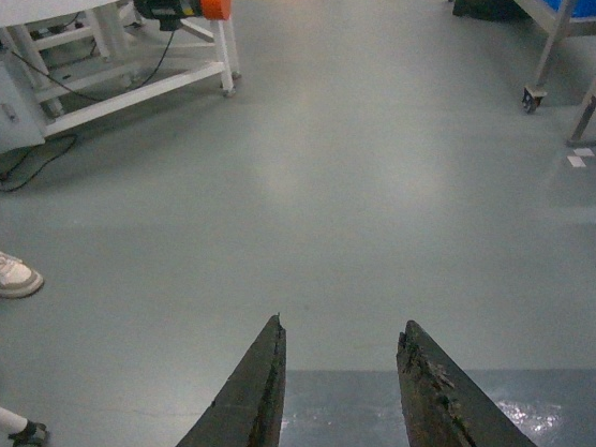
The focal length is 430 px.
<question>Seen from the camera, which is farther off, pixel 137,86 or pixel 419,429?
A. pixel 137,86
B. pixel 419,429</question>
<answer>A</answer>
<question>Work out how far pixel 100,18 is from pixel 339,430.
A. 1.1 m
B. 2.0 m</question>
<answer>B</answer>
<question>what is distance of pixel 65,116 to the camera
A. 1.8 m
B. 1.1 m</question>
<answer>A</answer>
<question>What's the distance to pixel 339,430 from the camera position?
A. 0.2 m
B. 2.1 m
C. 1.0 m
D. 0.5 m</question>
<answer>C</answer>
